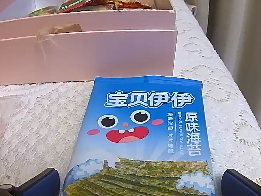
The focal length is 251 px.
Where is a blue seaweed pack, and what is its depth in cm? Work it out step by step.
Position in the image: (146, 141)
Opposite edges: (71, 159), (210, 159)
Span in pixels = 210 - 71 = 139 px
Real span ~ 7.6 cm
Depth = focal length * real span / span in pixels = 251 * 7.6 / 139 = 13.7 cm
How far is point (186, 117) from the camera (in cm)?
15.6
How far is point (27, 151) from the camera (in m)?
0.169
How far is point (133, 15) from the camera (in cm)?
19.5
